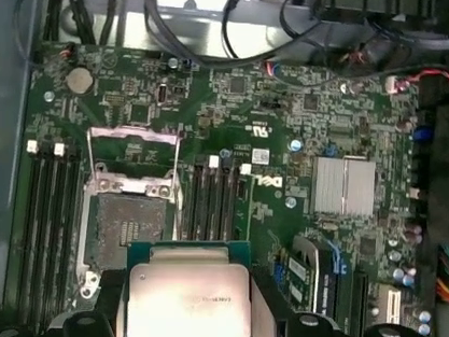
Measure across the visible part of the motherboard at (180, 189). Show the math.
Actual size ≈ 30.2 cm
Edges: (17, 186), (409, 194)
Apparent size = √((409 - 17)² + (194 - 186)²) = 392 px
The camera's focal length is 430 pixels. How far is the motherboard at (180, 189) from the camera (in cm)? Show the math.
Depth = focal length · actual size / apparent size = 430 · 30.2 / 392 = 33.1 cm
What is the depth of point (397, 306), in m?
0.305
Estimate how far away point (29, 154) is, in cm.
31.9
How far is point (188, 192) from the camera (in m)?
0.328
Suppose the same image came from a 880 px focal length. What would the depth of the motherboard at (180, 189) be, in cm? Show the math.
Depth = focal length · actual size / apparent size = 880 · 30.2 / 392 = 67.8 cm
